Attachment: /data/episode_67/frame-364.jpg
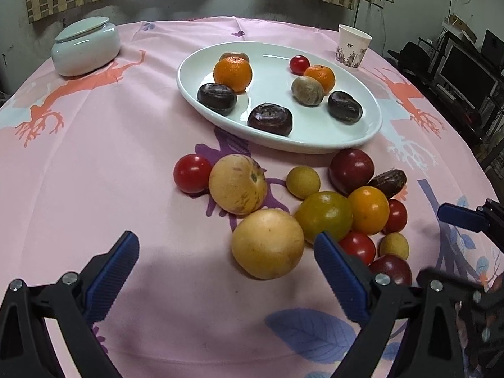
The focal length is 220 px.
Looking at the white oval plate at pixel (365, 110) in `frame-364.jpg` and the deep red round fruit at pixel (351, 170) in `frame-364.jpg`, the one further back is the white oval plate.
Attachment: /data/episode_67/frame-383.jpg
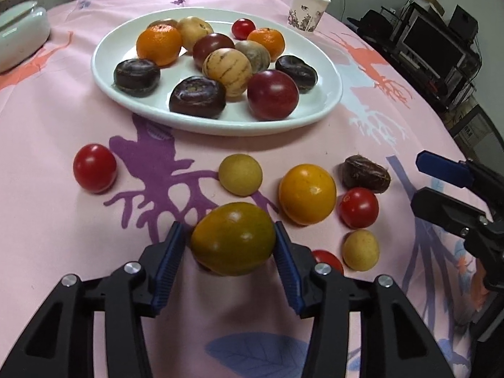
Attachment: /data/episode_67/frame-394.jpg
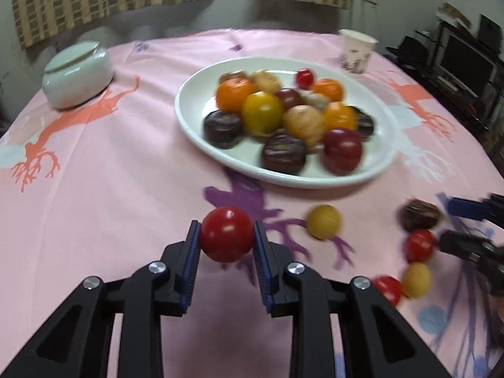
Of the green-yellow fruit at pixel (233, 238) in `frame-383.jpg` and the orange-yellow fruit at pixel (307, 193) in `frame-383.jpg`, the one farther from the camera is the orange-yellow fruit.
